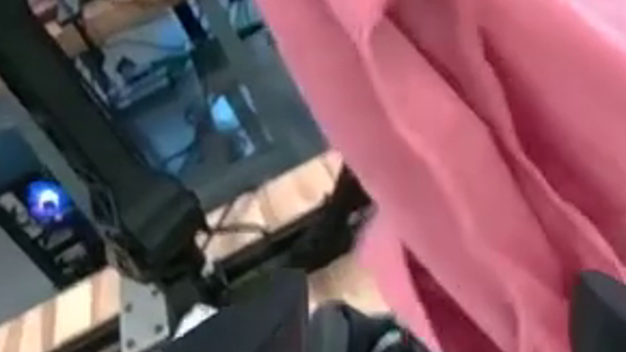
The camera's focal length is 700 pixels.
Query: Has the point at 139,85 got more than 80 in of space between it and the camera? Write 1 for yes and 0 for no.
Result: 1
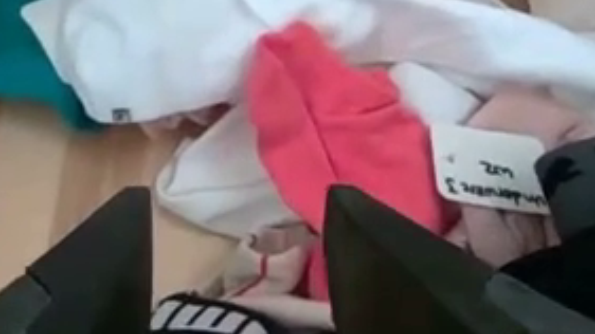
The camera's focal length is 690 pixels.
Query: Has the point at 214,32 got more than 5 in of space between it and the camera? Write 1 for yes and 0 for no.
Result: 1
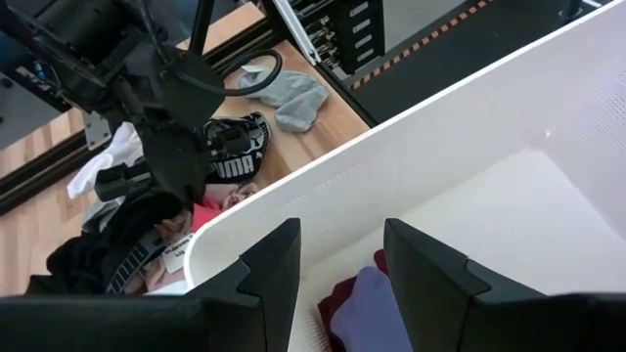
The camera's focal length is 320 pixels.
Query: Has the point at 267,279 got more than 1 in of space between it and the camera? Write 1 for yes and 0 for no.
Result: 1
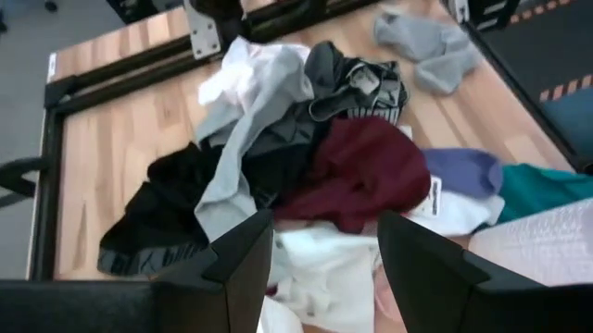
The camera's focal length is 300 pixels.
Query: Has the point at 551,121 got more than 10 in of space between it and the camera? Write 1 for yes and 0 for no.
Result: 1
